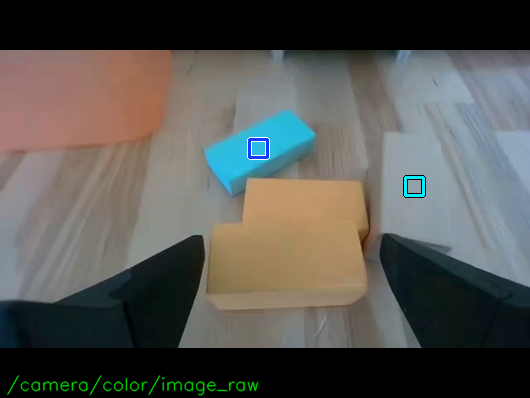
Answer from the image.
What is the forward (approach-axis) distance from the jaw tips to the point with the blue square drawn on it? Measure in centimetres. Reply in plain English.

Roughly 6.3 centimeters ahead of the tips.

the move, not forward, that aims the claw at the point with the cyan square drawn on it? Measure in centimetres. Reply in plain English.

Move the gripper 5.7 centimeters to the right and 1.8 centimeters up.

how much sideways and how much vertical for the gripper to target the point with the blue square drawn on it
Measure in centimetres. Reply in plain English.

Correction is 1.6 centimeters to the left and 2.9 centimeters up.

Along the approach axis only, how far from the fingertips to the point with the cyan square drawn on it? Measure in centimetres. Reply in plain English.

2.3 centimeters in the pointing direction.

